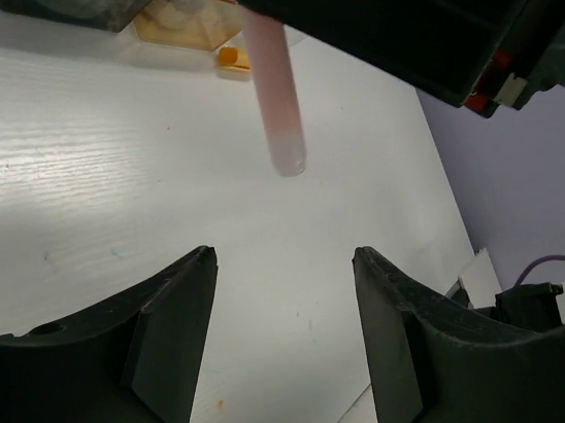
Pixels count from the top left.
What's the distance from my viewpoint to the point at 387,205? Roughly is fine. -> approx. 508 millimeters
In this picture, how far from the camera is the point at 273,104? Roughly is fine. -> approx. 144 millimeters
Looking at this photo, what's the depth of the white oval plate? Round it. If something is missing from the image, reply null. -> null
What's the depth of the orange stub in this frame? Roughly is fine. If something is missing from the image, reply null. -> approx. 339 millimeters
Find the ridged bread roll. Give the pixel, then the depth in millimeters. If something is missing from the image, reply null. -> null
